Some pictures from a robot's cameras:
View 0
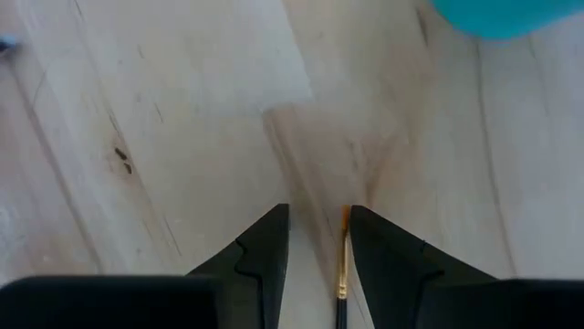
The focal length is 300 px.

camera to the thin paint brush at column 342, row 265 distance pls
The depth of the thin paint brush at column 342, row 265 is 0.110 metres.
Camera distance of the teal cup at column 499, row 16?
The distance from the camera to the teal cup at column 499, row 16 is 0.093 metres.
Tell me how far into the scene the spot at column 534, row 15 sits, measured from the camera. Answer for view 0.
Relative to the camera, the spot at column 534, row 15 sits at a depth of 0.088 metres.
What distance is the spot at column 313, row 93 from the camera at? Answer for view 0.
The spot at column 313, row 93 lies at roughly 0.104 metres from the camera.
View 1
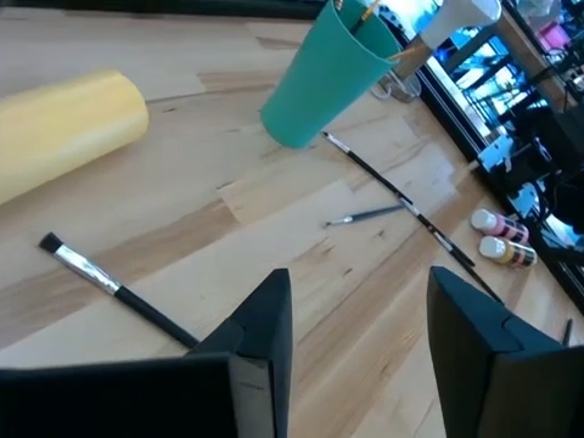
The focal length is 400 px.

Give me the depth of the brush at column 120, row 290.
The photo places the brush at column 120, row 290 at a depth of 0.245 metres.
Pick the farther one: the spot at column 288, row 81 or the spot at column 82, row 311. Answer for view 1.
Of the spot at column 288, row 81 and the spot at column 82, row 311, the one farther from the camera is the spot at column 288, row 81.
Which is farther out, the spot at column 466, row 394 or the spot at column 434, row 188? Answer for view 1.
Depth comparison of the spot at column 466, row 394 and the spot at column 434, row 188: the farther is the spot at column 434, row 188.
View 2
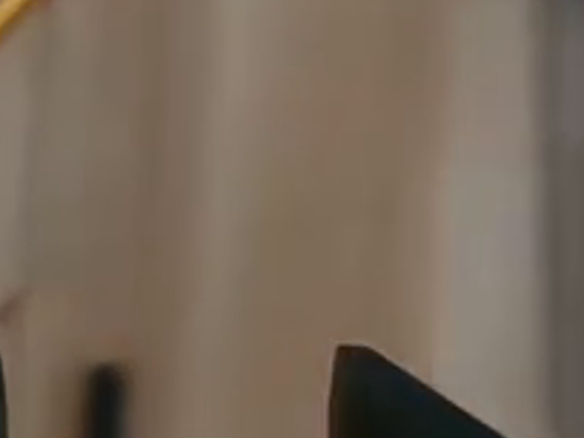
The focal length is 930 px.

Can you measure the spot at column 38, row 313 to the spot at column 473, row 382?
In the real scene, the spot at column 38, row 313 and the spot at column 473, row 382 are separated by 0.084 metres, point to point.
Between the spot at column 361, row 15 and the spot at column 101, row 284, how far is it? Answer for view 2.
Going straight from the spot at column 101, row 284 to the spot at column 361, row 15 covers 0.070 metres.
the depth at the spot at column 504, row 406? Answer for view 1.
Measured from the camera, the spot at column 504, row 406 is 0.055 metres away.
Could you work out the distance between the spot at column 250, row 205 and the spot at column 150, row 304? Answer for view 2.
The Euclidean distance from the spot at column 250, row 205 to the spot at column 150, row 304 measures 0.026 metres.
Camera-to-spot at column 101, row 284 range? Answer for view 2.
The estimated depth of the spot at column 101, row 284 from the camera is 0.157 metres.
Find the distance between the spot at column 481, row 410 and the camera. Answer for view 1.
The z-distance from the camera to the spot at column 481, row 410 is 0.064 metres.
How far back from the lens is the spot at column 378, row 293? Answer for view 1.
Relative to the camera, the spot at column 378, row 293 sits at a depth of 0.372 metres.
